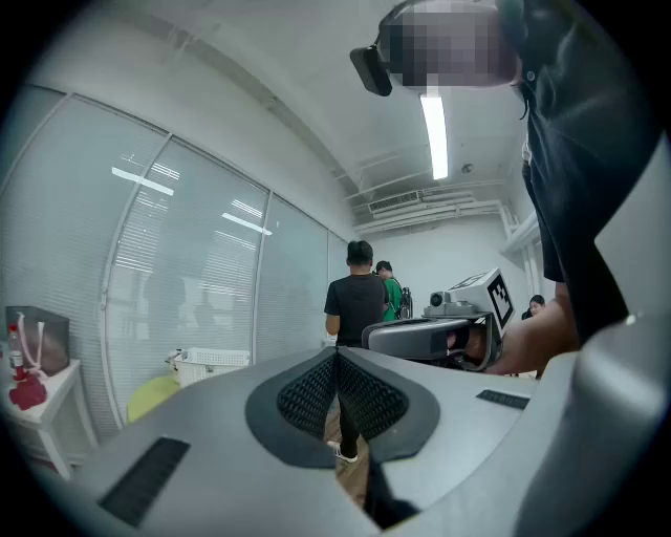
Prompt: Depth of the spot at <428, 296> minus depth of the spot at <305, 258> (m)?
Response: 0.76

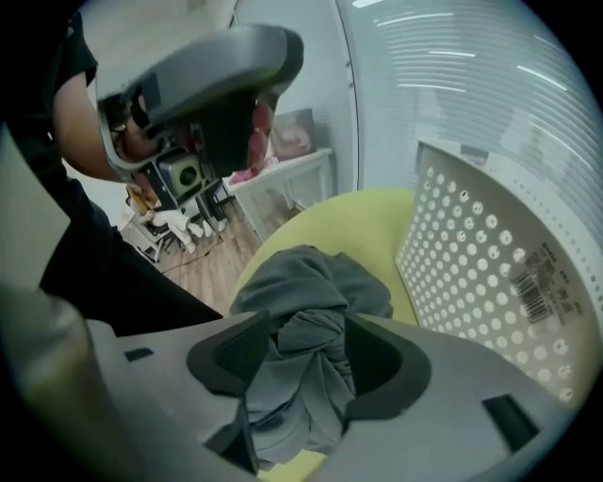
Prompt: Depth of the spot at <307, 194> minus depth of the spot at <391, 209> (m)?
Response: 0.99

